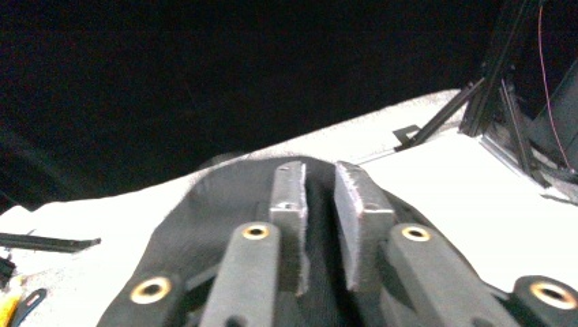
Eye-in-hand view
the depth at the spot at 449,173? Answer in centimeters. 44.7 centimeters.
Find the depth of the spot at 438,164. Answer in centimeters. 46.4 centimeters.
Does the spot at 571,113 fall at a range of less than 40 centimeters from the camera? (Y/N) N.
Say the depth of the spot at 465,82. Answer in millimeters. 1254 millimeters.
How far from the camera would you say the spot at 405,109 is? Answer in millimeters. 1317 millimeters.
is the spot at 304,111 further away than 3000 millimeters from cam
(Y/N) N.
